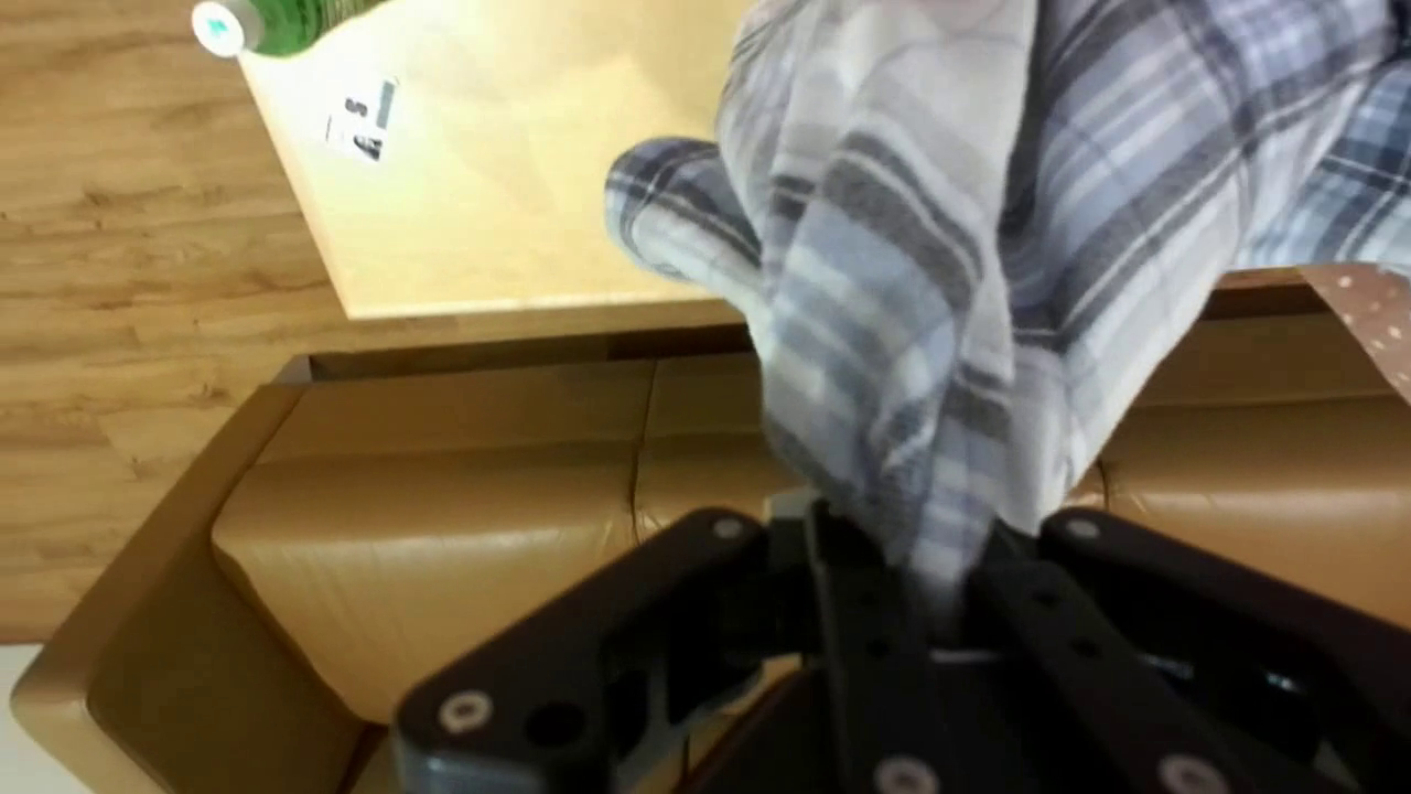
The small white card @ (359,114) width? 2 in
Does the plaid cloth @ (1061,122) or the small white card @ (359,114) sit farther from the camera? the small white card
